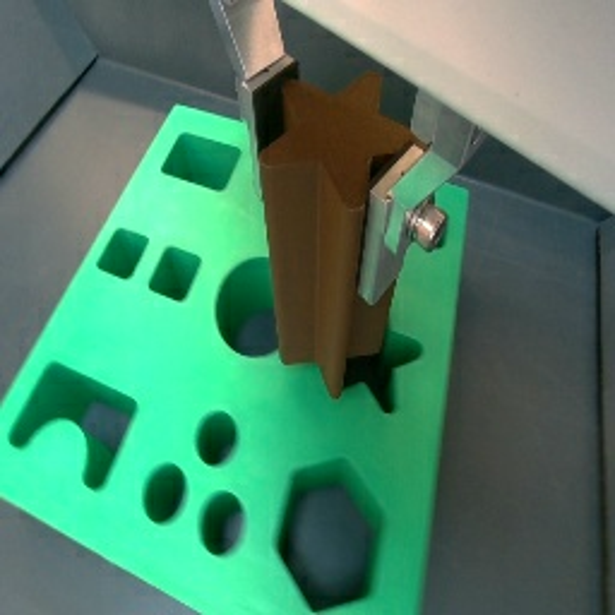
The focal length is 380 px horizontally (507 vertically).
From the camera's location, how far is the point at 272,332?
26.1 centimetres

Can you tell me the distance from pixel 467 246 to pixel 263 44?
0.22 metres

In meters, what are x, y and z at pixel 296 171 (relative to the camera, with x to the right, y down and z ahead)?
(-0.001, -0.032, 0.117)

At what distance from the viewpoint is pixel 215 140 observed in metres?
0.28

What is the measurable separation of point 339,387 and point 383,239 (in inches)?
3.05

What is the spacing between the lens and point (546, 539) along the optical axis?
21.4 centimetres

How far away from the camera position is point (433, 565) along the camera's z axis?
21.1 cm

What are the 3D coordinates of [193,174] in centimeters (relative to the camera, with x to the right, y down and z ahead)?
(-8.7, -8.1, 30.4)

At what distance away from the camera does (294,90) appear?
0.435 ft

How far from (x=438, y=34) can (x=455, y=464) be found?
20.9cm

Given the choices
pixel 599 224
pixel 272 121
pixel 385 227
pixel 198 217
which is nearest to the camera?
pixel 385 227

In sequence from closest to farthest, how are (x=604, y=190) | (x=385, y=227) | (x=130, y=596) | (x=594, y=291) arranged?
(x=604, y=190) → (x=385, y=227) → (x=130, y=596) → (x=594, y=291)

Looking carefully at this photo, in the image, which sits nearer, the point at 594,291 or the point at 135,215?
the point at 135,215

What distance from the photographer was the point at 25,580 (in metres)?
0.21

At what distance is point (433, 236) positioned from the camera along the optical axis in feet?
0.33

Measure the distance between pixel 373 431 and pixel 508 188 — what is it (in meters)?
0.22

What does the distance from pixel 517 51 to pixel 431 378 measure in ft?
0.51

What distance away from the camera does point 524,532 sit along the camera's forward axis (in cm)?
21.6

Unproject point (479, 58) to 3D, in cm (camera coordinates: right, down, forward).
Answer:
(3.2, -3.3, 6.6)

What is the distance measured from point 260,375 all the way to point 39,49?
0.36 m

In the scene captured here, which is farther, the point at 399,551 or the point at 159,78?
the point at 159,78

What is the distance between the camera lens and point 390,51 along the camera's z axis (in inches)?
3.05

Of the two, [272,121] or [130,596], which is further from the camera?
[130,596]
